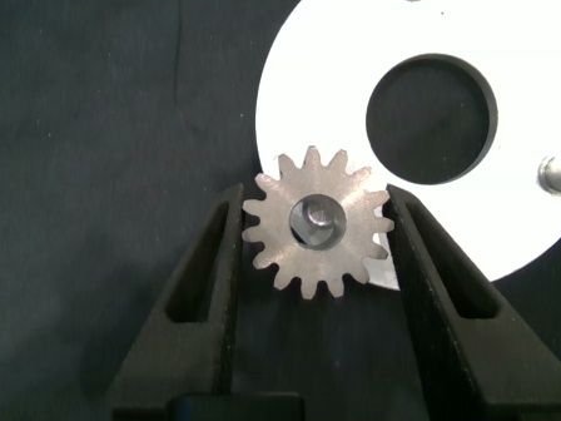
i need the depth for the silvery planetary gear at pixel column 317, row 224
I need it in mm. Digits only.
115
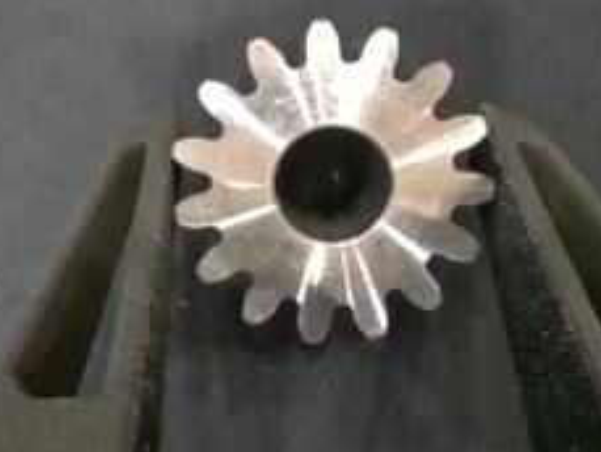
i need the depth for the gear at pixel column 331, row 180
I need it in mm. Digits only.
122
